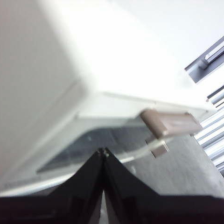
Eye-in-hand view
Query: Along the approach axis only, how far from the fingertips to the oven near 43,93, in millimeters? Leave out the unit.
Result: 26
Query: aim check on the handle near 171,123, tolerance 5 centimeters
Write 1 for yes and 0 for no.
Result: 0
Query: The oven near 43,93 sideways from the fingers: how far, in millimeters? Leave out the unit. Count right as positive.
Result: -39
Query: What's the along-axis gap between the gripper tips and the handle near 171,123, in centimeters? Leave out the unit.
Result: 7.9
